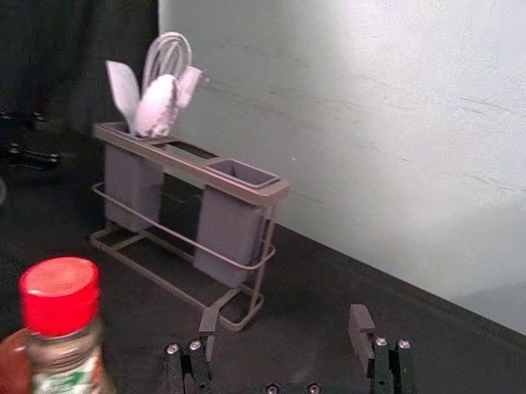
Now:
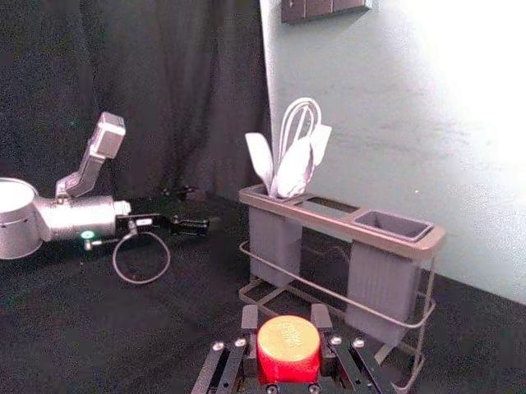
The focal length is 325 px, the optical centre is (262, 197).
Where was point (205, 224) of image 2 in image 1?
[53, 158]
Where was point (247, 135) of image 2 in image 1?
[110, 63]
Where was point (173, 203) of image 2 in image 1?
[13, 129]
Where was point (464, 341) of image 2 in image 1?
[301, 285]
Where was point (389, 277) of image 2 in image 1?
[234, 222]
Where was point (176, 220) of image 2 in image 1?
[14, 149]
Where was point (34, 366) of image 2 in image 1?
out of view
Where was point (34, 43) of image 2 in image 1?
out of view
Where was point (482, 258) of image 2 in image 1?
[337, 222]
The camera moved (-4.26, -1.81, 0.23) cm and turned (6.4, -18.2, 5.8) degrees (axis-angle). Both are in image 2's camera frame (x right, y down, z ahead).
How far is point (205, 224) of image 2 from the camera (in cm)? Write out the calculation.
Match in image 1: (53, 158)
Lens distortion: small
Without the rotation = (53, 158) rotated by (-6.4, 18.2, -5.8) degrees = (177, 211)
Disparity in x = 177 - 205 = -28 px
Pixels from centre = 177 - 262 = -85 px
Depth = (focal length * move right - pixels from centre * move ahead) / disparity = (325 * (-4.26) - (-85) * 0.23) / (-28) = (-1384.5 - (-19.55)) / (-28) = -1364.95 / (-28) = 48.7 cm
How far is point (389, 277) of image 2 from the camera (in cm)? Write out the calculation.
Match in image 1: (234, 222)
Lens distortion: small
Without the rotation = (234, 222) rotated by (-6.4, 18.2, -5.8) degrees = (344, 258)
Disparity in x = 344 - 389 = -45 px
Pixels from centre = 344 - 262 = 82 px
Depth = (focal length * move right - pixels from centre * move ahead) / disparity = (325 * (-4.26) - 82 * 0.23) / (-45) = (-1384.5 - 18.86) / (-45) = -1403.36 / (-45) = 31.2 cm
